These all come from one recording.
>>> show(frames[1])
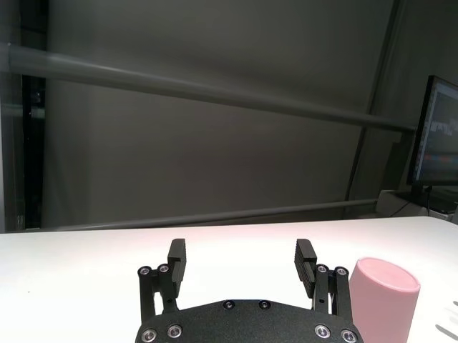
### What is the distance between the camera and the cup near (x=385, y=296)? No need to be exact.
~223 millimeters

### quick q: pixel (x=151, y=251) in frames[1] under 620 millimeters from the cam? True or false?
true

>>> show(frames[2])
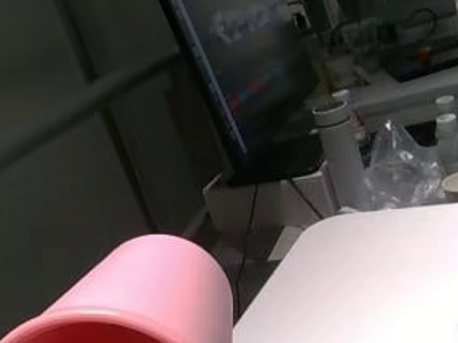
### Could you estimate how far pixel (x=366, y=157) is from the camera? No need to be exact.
~1237 millimeters

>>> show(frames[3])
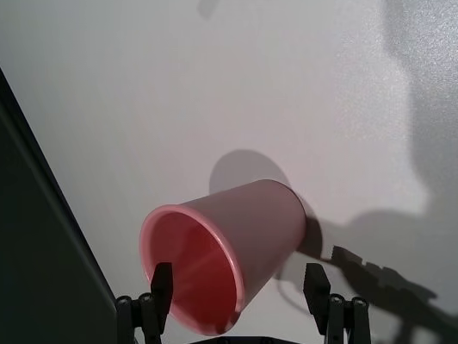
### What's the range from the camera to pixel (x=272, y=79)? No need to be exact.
~202 millimeters

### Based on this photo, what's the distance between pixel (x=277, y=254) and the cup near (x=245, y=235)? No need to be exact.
~30 millimeters

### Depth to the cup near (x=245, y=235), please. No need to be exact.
~154 millimeters

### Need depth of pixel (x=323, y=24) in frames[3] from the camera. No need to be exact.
~178 millimeters

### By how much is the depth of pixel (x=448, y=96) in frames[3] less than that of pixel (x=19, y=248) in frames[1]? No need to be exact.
181 millimeters

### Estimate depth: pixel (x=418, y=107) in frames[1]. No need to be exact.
~1577 millimeters

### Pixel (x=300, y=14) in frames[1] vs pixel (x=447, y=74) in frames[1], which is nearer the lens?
pixel (x=300, y=14) in frames[1]

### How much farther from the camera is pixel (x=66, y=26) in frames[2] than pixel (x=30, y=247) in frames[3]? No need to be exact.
563 millimeters

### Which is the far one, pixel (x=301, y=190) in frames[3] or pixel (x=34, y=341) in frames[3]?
pixel (x=34, y=341) in frames[3]

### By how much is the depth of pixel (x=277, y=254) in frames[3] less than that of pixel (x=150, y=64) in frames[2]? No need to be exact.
1062 millimeters

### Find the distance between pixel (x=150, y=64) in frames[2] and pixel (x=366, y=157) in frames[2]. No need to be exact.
~459 millimeters

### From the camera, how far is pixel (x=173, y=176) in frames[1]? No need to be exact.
~921 millimeters

